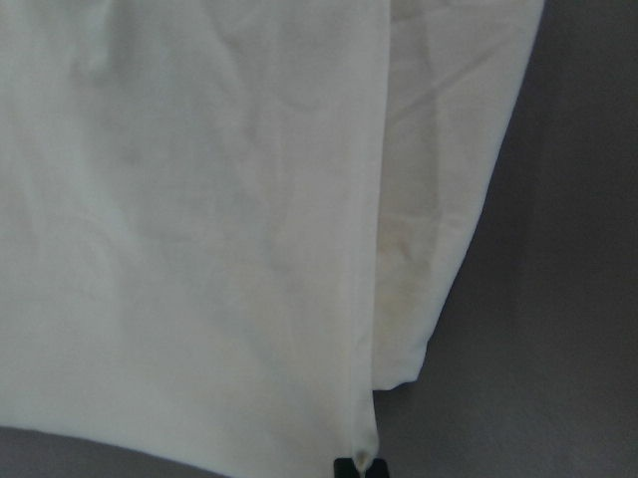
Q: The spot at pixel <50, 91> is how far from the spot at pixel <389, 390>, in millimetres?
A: 190 mm.
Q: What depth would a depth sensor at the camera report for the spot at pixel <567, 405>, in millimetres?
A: 183 mm.
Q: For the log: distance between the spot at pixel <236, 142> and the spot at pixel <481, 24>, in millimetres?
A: 103 mm.
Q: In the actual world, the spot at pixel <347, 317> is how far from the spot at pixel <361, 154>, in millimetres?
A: 64 mm.
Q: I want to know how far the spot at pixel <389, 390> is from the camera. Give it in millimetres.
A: 192 mm.
